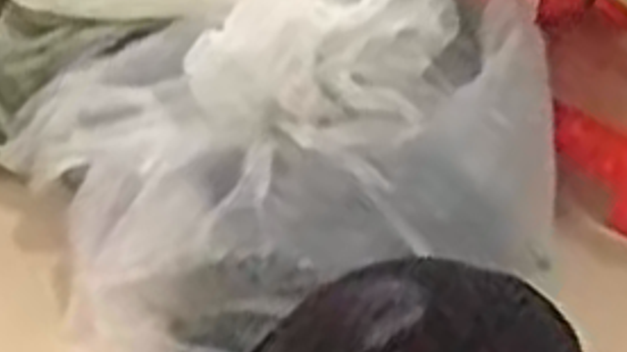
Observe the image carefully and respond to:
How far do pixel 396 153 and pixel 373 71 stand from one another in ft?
0.225

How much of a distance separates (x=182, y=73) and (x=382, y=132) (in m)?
0.171

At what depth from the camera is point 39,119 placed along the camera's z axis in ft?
4.053

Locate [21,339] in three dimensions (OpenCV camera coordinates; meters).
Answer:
(-0.211, 0.118, 1.123)

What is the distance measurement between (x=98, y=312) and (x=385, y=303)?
633 millimetres

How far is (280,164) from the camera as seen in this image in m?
1.150

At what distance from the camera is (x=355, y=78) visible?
1.174 m

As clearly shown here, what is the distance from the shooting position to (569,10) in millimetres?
1380

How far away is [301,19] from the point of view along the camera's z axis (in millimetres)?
1125

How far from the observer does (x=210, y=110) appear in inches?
46.64

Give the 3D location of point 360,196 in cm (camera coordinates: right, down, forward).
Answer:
(3.4, 1.5, 113.0)

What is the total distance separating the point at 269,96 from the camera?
114.4 centimetres

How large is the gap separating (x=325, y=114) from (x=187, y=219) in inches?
6.26

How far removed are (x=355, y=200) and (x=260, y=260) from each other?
0.090m

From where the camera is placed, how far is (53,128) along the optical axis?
1.211 meters

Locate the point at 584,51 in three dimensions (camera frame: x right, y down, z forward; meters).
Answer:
(0.253, -0.116, 1.418)

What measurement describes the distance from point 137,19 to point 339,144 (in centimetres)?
21.5

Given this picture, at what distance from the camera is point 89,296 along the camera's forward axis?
1096 millimetres
